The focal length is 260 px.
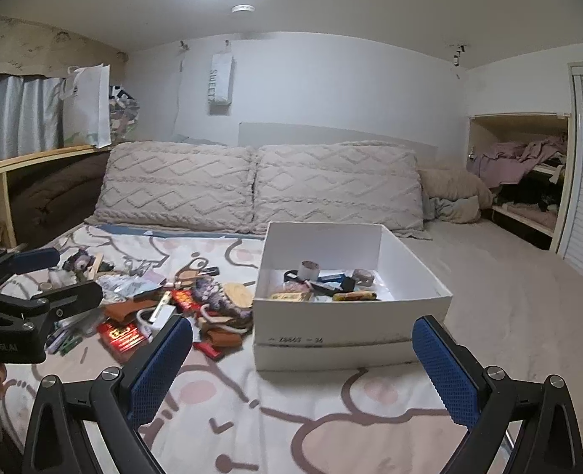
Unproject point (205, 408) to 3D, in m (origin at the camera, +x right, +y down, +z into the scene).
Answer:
(-0.100, 0.193, 0.236)

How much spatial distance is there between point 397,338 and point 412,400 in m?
0.088

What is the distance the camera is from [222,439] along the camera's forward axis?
197mm

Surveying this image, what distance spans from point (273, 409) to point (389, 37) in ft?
5.313

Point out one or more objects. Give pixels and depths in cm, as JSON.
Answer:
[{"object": "white box", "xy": [343, 331], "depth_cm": 29.6}]

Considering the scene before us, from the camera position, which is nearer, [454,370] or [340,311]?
[454,370]

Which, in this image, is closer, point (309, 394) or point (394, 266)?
point (309, 394)

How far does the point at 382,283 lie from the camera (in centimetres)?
54.2

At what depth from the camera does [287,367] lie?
0.313m

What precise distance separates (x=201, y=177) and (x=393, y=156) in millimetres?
757

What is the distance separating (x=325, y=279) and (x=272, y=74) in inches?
47.04

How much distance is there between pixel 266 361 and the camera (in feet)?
1.016

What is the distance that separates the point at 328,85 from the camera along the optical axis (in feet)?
4.029

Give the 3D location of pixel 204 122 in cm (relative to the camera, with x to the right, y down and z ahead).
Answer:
(-49.3, -64.1, 130.6)

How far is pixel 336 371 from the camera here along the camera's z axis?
0.311 metres

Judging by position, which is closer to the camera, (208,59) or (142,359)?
(142,359)

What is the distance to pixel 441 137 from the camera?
1295 mm

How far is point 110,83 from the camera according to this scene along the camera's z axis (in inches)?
43.47
